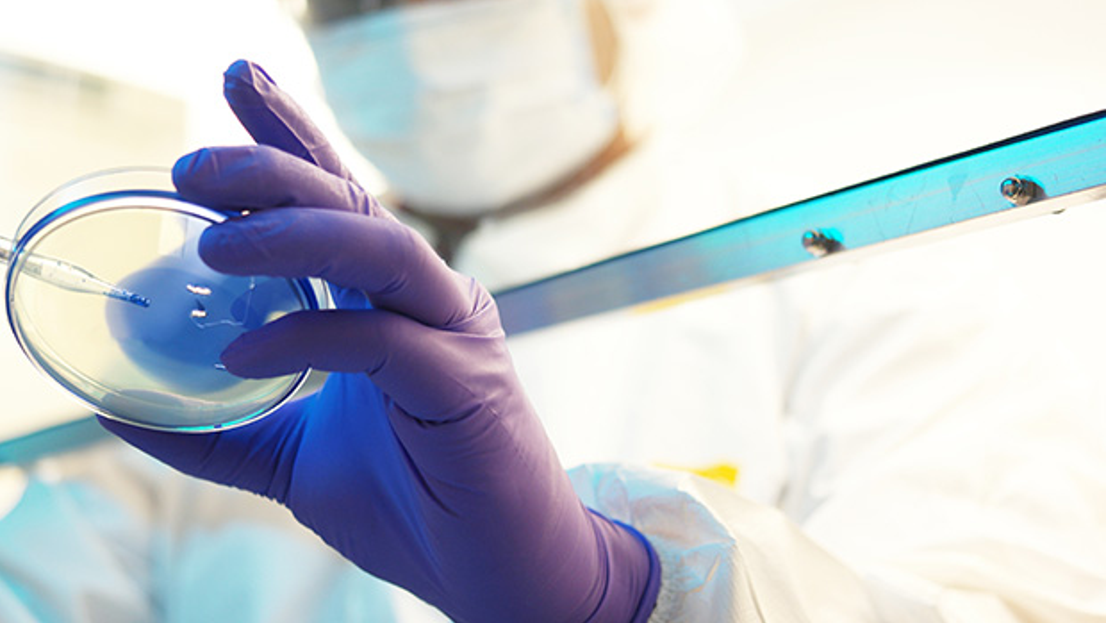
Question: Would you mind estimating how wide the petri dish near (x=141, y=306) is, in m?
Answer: It's about 0.088 m across.

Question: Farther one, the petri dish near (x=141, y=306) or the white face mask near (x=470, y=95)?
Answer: The more distant is the white face mask.

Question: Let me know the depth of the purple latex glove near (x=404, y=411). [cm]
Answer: The camera is 34.1 cm from the purple latex glove near (x=404, y=411).

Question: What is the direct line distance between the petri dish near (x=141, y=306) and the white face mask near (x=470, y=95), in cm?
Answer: Around 32.3 cm, point to point.

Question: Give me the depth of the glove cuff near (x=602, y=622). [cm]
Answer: Looks like 37.7 cm.

